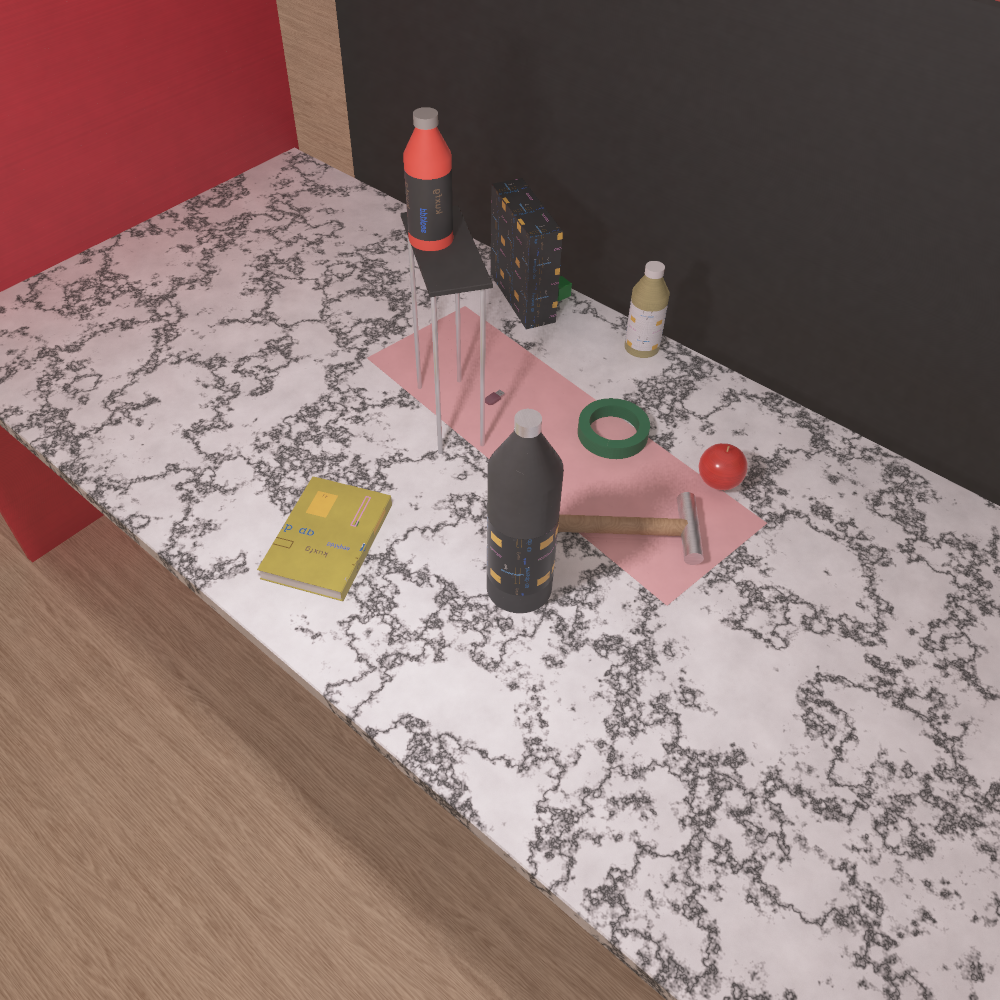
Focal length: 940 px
Input: What's the camera-distance offset of the hammer at (647,526) beyond the bottle at (523,516)?
Output: approximately 22 cm
Input: How far back from the lens is the box at (525,252)?
Output: approximately 151 cm
Input: From the point at (231,646), how far is the point at (563,290)?
Output: approximately 97 cm
Input: Is the point at (563,290) less than 68 cm out from the lens? Write 1 for yes and 0 for no.
Output: 0
Input: Which one's further back, the point at (231,646) or the point at (685,503)?
Output: the point at (231,646)
Input: In this picture, how far from the camera is the point at (700,475)?
Output: approximately 136 cm
Input: What's the distance from my viewpoint to the point at (572,473)?
Output: approximately 139 cm
